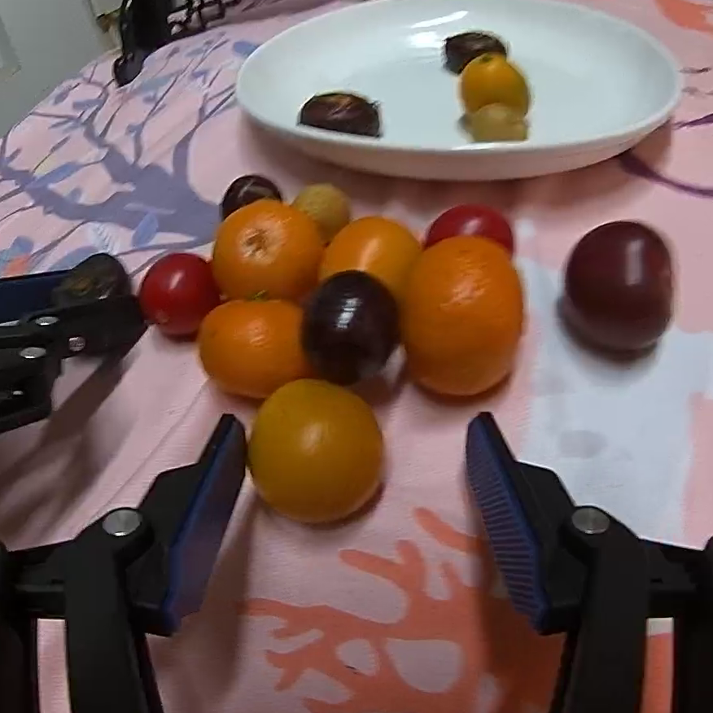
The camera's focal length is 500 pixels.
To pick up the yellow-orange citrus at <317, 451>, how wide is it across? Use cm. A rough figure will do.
3 centimetres.

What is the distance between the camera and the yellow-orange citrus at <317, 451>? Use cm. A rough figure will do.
11 centimetres.

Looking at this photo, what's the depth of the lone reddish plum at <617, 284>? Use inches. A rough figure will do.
5 inches.

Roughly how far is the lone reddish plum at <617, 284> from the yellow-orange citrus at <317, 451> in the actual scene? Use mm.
96 millimetres.

